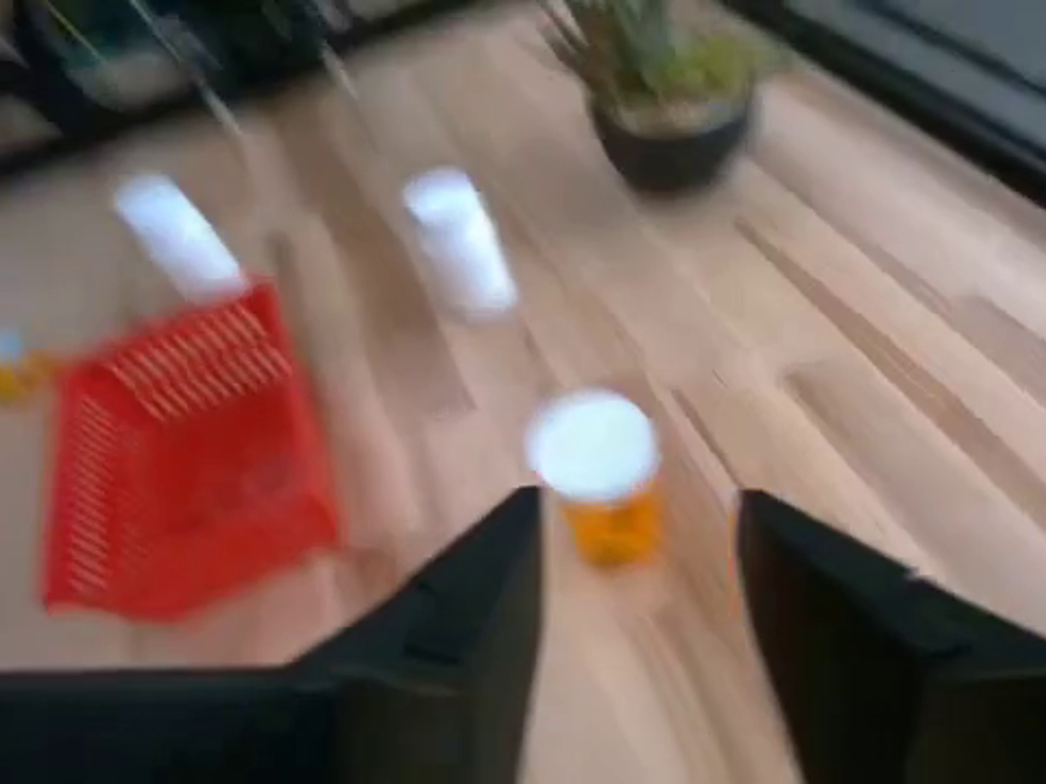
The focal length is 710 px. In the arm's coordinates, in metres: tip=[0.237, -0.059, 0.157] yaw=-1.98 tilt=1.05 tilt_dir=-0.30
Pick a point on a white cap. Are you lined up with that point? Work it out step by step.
White cap: pixel (593, 445)
Where the gripper would land if lowered vertically: (708, 759)
Offset right in the picture ≈ -0.027 m
Offset up in the picture ≈ 0.090 m
Picture right, in the arm's axes = (cos(yaw), sin(yaw)) = (cos(-1.98), sin(-1.98)) = (-0.398, -0.917)
Picture up, in the arm's axes = (-sin(yaw), cos(yaw)) = (0.917, -0.398)
Move = offset right * picture right + offset up * picture up = -0.027 * (-0.398, -0.917) + 0.090 * (0.917, -0.398) = (0.093, -0.011) m
New position = tip + move = (0.237, -0.059) + (0.093, -0.011) = (0.330, -0.070) m
Length of the move = sqrt(0.093^2 + (-0.011)^2) = 0.094 m
Lined up (within 0.02 m)? 0.094 >= 0.02, so no
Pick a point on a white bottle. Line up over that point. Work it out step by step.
White bottle: pixel (456, 231)
Where the gripper would land if lowered vertically: (708, 759)
Offset right in the picture ≈ -0.097 m
Offset up in the picture ≈ 0.233 m
Picture right, in the arm's axes = (cos(yaw), sin(yaw)) = (cos(-1.98), sin(-1.98)) = (-0.398, -0.917)
Picture up, in the arm's axes = (-sin(yaw), cos(yaw)) = (0.917, -0.398)
Move = offset right * picture right + offset up * picture up = -0.097 * (-0.398, -0.917) + 0.233 * (0.917, -0.398) = (0.252, -0.004) m
New position = tip + move = (0.237, -0.059) + (0.252, -0.004) = (0.489, -0.063) m
Length of the move = sqrt(0.252^2 + (-0.004)^2) = 0.252 m
Lined up before moving (within 0.02 m)? 0.252 >= 0.02, so no
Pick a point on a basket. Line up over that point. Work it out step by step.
Basket: pixel (190, 504)
Where the gripper would land if lowered vertically: (708, 759)
Offset right in the picture ≈ -0.240 m
Offset up in the picture ≈ 0.121 m
Picture right, in the arm's axes = (cos(yaw), sin(yaw)) = (cos(-1.98), sin(-1.98)) = (-0.398, -0.917)
Picture up, in the arm's axes = (-sin(yaw), cos(yaw)) = (0.917, -0.398)
Move = offset right * picture right + offset up * picture up = -0.240 * (-0.398, -0.917) + 0.121 * (0.917, -0.398) = (0.206, 0.172) m
New position = tip + move = (0.237, -0.059) + (0.206, 0.172) = (0.443, 0.113) m
Length of the move = sqrt(0.206^2 + 0.172^2) = 0.268 m
Lined up before moving (within 0.02 m)? 0.268 >= 0.02, so no
